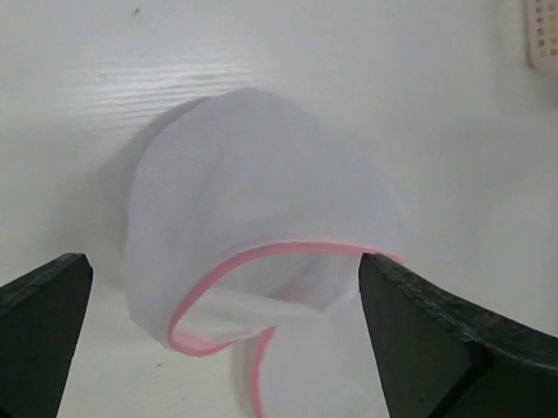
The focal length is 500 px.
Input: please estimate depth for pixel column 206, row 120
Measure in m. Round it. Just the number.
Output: 0.35
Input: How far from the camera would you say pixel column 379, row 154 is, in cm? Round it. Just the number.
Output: 44
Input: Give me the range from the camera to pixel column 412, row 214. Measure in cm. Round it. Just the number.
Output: 47
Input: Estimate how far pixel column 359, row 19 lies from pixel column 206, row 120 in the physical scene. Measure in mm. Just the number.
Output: 163
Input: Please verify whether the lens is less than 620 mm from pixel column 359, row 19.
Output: yes
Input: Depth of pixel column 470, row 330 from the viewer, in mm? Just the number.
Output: 89
